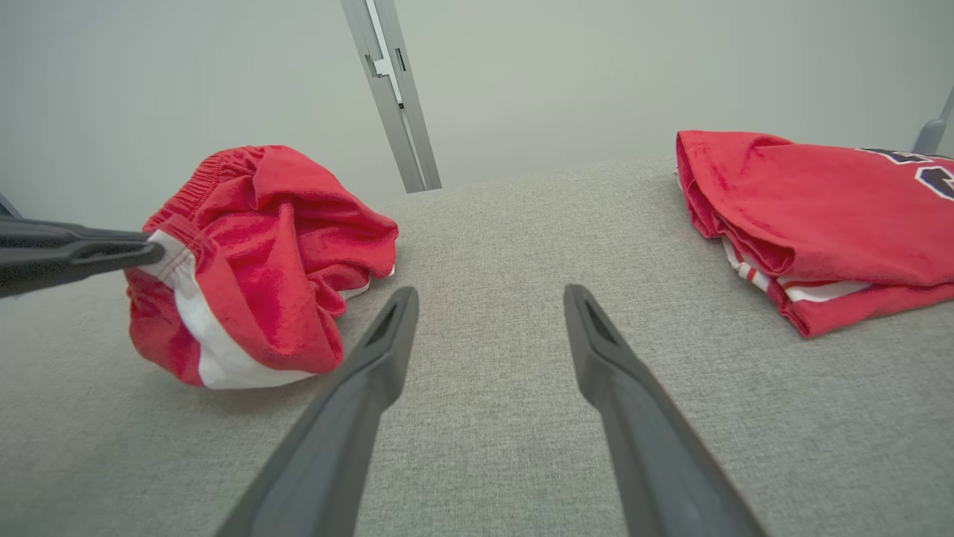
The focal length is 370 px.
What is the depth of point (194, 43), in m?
0.626
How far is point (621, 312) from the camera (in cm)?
22.1
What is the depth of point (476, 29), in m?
0.597
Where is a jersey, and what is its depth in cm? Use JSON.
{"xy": [820, 217], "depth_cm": 22.5}
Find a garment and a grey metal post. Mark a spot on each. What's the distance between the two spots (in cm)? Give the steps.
Garment: pixel (261, 262), depth ≈ 22.2 cm
Grey metal post: pixel (385, 92), depth ≈ 66.3 cm
Gap in the image plane ≈ 31.6 cm
Depth gap = 66.3 - 22.2 = 44.1 cm
Straight-line distance = √(gap in the image plane² + depth gap²) = √(31.6² + 44.1²) = 54.3 cm
